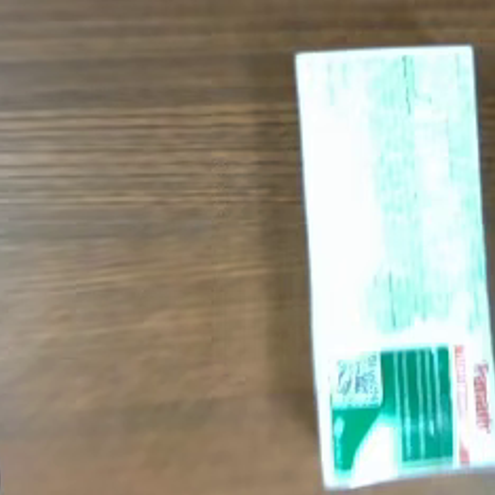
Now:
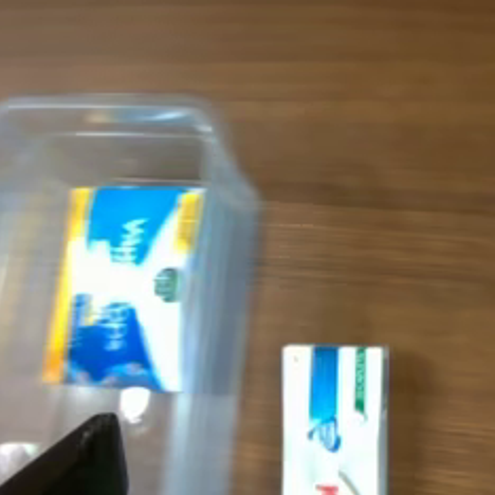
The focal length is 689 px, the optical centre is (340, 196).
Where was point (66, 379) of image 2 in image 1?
out of view
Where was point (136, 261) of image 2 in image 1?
out of view
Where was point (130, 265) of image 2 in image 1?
out of view
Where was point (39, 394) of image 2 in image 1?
out of view
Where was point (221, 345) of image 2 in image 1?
out of view
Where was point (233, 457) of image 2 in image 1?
out of view
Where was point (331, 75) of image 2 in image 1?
out of view
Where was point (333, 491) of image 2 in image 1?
out of view
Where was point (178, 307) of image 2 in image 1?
out of view
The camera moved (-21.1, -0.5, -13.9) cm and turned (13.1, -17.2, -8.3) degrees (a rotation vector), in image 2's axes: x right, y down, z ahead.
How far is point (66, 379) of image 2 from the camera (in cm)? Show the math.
Same point in image 1: out of view, so can't triangulate
Depth by eye ≈ 36.9 cm
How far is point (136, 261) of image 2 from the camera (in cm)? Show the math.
Same point in image 1: out of view, so can't triangulate
Depth by eye ≈ 37.9 cm
